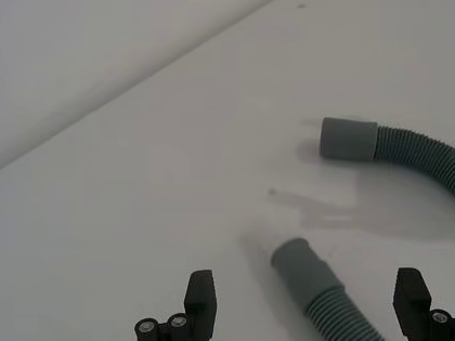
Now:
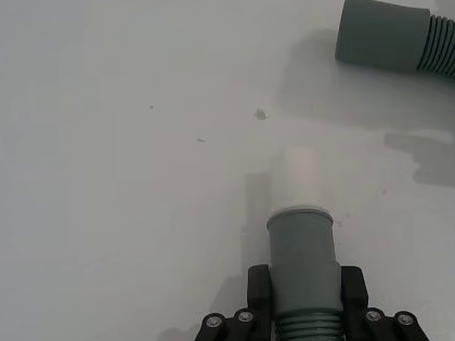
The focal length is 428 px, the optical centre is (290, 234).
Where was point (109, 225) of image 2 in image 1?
[173, 261]
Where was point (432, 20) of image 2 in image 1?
[379, 128]
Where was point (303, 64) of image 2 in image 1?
[298, 160]
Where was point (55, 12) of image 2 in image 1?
[132, 135]
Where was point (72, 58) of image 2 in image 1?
[143, 162]
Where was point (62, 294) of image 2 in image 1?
[142, 304]
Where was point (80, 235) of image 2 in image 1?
[153, 267]
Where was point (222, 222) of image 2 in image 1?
[249, 256]
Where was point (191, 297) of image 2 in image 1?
[230, 303]
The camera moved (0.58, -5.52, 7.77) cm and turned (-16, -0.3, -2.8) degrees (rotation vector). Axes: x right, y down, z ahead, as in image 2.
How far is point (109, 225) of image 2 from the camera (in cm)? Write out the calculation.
Same point in image 1: (173, 261)
Lens distortion: small
Corrected for the turn = (173, 261) rotated by (16, 0.3, 2.8) degrees = (174, 134)
Disparity in y = 134 - 225 = -91 px
Pixels from centre = 134 - 234 = -100 px
Depth = (focal length * move down - pixels from centre * move ahead) / disparity = (428 * (-5.52) - (-100) * 7.77) / (-91) = (-2362.56 - (-777)) / (-91) = -1585.56 / (-91) = 17.4 cm
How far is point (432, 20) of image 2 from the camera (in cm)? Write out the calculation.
Same point in image 1: (379, 128)
Lens distortion: small
Corrected for the turn = (379, 128) rotated by (16, 0.3, 2.8) degrees = (401, -7)
Disparity in x = 401 - 432 = -31 px
Pixels from centre = 401 - 290 = 111 px
Depth = (focal length * move right - pixels from centre * move ahead) / disparity = (428 * 0.58 - 111 * 7.77) / (-31) = (248.24 - 862.47) / (-31) = -614.23 / (-31) = 19.8 cm
